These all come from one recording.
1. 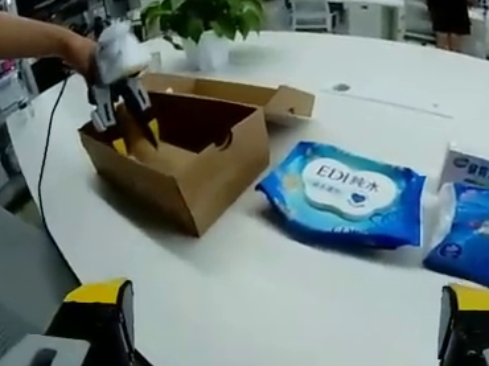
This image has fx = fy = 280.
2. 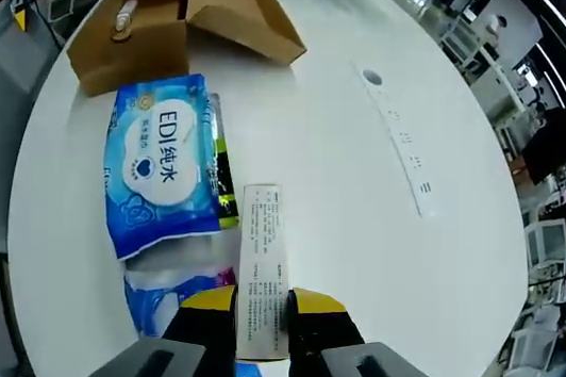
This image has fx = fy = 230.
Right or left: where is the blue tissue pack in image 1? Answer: right
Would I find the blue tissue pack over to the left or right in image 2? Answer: left
